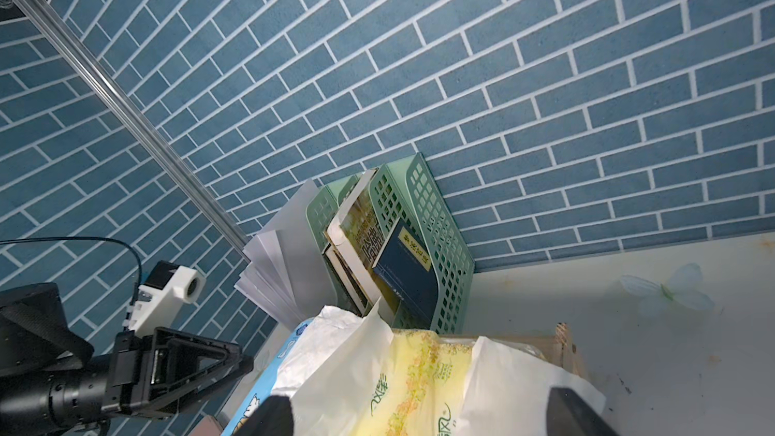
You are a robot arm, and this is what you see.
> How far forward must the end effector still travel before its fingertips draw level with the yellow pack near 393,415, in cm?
10.7
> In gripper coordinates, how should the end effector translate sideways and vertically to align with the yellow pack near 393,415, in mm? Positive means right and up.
-14, -162
